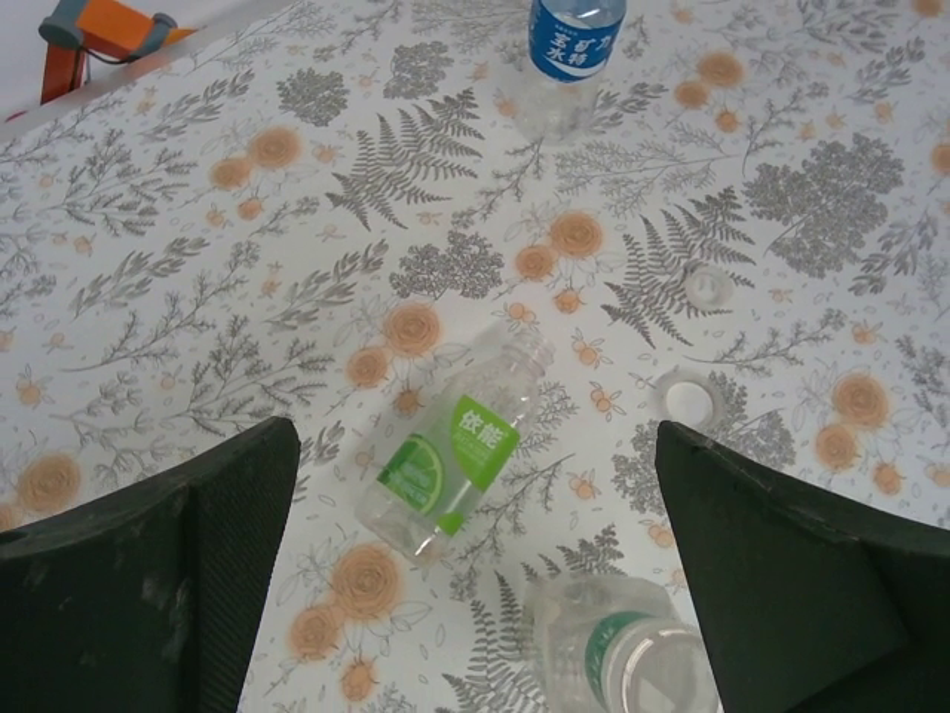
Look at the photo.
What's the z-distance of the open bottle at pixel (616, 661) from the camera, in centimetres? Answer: 18.6 centimetres
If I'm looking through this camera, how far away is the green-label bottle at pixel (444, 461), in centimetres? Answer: 33.6 centimetres
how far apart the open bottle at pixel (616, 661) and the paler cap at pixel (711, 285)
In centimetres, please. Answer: 32.6 centimetres
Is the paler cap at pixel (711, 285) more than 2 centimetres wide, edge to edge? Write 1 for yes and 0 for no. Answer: 1
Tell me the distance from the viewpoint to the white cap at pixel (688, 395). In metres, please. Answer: 0.411 metres
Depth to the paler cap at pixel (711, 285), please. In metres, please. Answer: 0.439 metres
